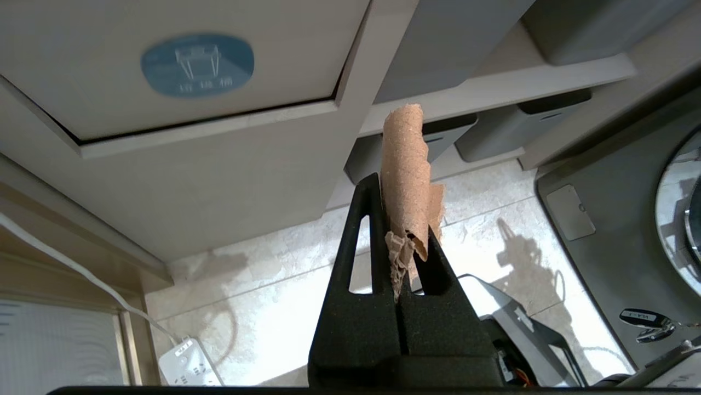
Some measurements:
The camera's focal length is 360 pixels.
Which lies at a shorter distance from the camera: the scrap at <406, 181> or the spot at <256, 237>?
the scrap at <406, 181>

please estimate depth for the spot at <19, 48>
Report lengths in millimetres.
255 millimetres

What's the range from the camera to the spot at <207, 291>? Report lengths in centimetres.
90.4 centimetres

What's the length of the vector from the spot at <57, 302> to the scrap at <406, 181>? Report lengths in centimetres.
63.3 centimetres

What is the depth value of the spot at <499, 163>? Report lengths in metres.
1.223 metres

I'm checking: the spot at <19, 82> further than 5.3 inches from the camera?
yes

